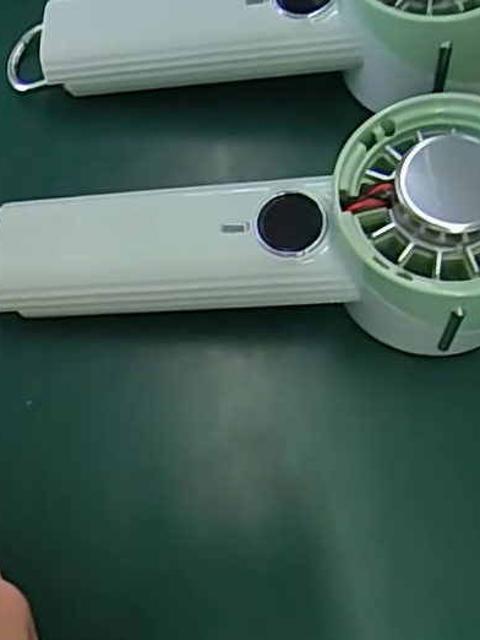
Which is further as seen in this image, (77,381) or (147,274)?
(77,381)

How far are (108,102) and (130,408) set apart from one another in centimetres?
12.6

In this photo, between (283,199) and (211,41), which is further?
(211,41)

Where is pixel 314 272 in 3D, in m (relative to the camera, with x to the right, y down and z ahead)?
(0.022, -0.015, 0.225)

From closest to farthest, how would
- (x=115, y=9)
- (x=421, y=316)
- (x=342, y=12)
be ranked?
(x=421, y=316) < (x=342, y=12) < (x=115, y=9)

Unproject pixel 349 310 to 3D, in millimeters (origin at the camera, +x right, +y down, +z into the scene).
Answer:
(36, -3, 245)

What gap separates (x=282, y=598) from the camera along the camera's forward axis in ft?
1.24

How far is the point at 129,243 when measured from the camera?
23.6 centimetres

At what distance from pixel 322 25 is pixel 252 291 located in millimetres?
97

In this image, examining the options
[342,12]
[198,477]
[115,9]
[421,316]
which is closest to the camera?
[421,316]

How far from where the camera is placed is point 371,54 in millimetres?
255

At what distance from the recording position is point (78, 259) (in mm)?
237

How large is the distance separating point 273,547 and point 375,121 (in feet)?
0.74

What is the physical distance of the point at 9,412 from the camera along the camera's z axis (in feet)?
0.93

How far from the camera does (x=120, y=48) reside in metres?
0.26

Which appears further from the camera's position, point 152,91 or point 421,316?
point 152,91

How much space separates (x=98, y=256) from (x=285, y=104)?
103 millimetres

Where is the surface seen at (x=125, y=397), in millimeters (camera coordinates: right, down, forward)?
(-47, 31, 300)

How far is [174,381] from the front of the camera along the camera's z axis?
299 mm

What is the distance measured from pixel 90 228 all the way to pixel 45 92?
8.1 centimetres

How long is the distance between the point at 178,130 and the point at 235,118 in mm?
25

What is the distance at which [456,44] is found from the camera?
235mm

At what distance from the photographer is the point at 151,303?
24.0 centimetres
